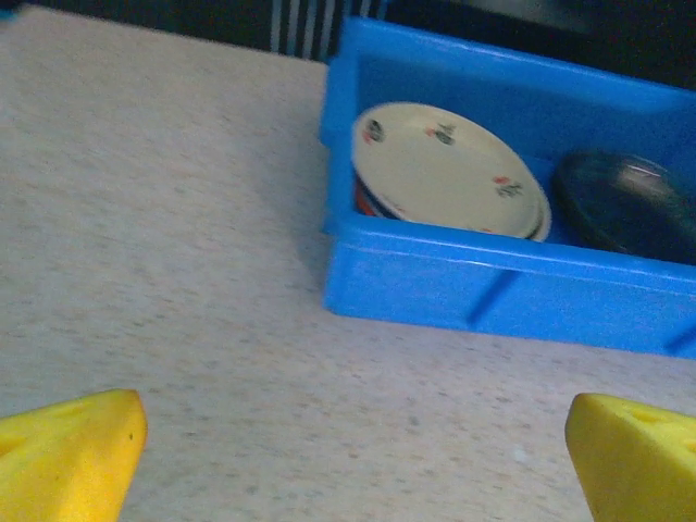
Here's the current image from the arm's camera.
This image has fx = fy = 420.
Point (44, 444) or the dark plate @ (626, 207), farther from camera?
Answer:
the dark plate @ (626, 207)
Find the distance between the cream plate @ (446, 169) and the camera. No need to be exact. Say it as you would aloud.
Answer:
fourteen inches
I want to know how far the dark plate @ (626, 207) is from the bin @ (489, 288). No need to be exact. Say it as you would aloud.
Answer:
nine inches
